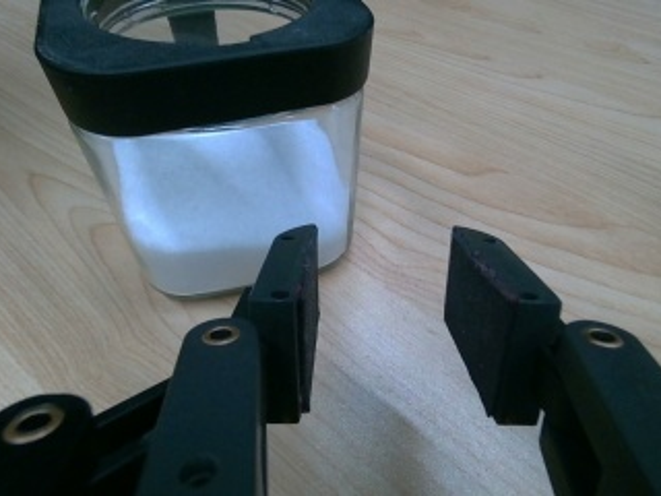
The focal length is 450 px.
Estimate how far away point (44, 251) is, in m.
0.16
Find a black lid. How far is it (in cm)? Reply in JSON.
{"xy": [135, 87], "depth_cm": 8.6}
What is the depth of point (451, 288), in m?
0.10
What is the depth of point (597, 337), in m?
0.07
